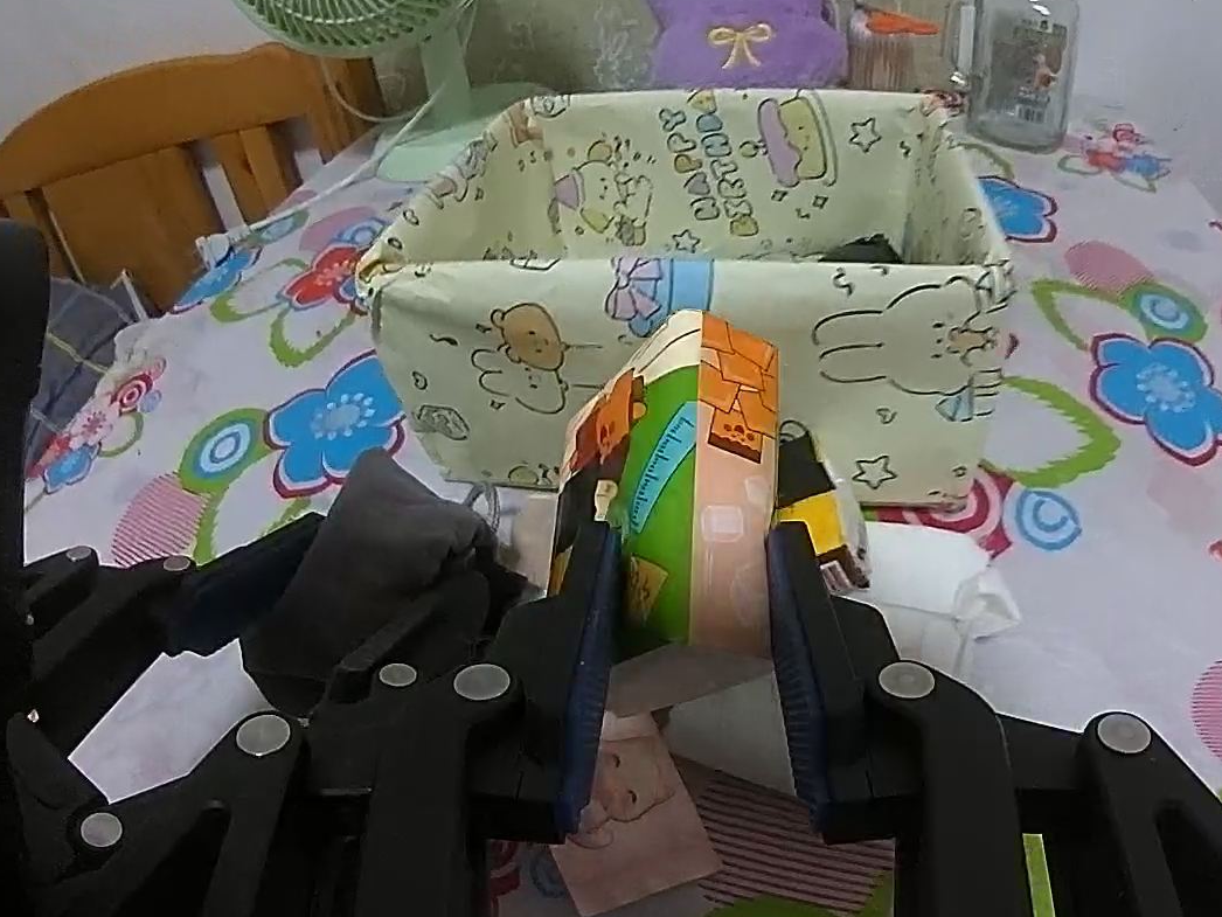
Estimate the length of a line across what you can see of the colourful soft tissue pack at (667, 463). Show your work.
Physical span ≈ 8.0 cm
Edges: (655, 708), (675, 313)
Span in pixels = √((675 - 655)² + (708 - 313)²) = 396 px
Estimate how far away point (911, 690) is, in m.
0.076
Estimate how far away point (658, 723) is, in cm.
18.2
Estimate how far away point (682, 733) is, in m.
0.175
